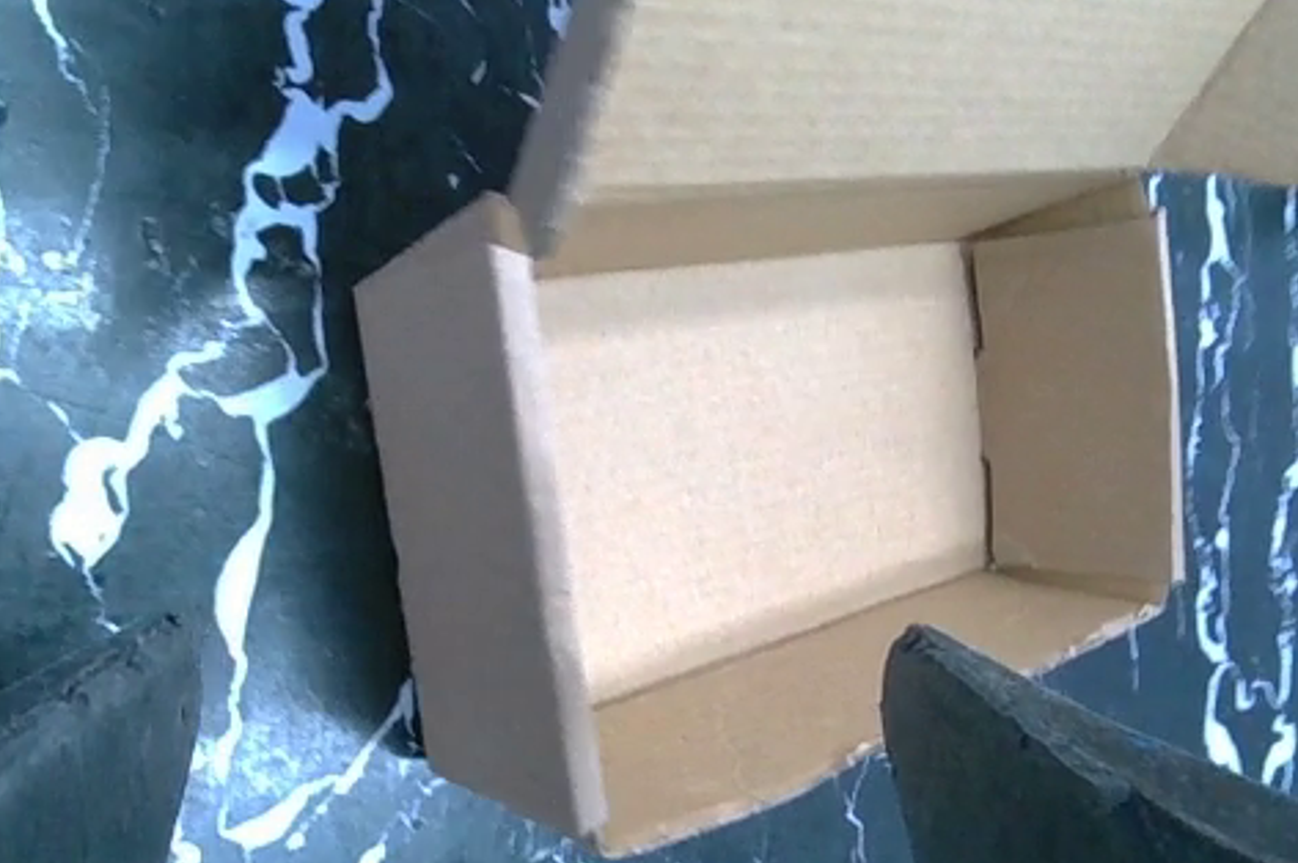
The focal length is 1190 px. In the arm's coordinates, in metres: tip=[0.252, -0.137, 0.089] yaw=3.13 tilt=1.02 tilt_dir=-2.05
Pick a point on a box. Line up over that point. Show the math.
Box: pixel (776, 355)
Spot straight below the gripper: (289, 600)
Error right in the image: about 0.116 m
Error up in the image: about 0.051 m
Image right, in the arm's axes = (cos(yaw), sin(yaw)) = (cos(3.13), sin(3.13)) = (-1.000, 0.012)
Image up, in the arm's axes = (-sin(yaw), cos(yaw)) = (-0.012, -1.000)
Move = error right * image right + error up * image up = 0.116 * (-1.000, 0.012) + 0.051 * (-0.012, -1.000) = (-0.117, -0.050) m
Goal = tip + move = (0.252, -0.137) + (-0.117, -0.050) = (0.135, -0.187) m
Distance to move = sqrt((-0.117)^2 + (-0.050)^2) = 0.127 m
Lined up before the move (within 0.02 m)? 0.127 >= 0.02, so no
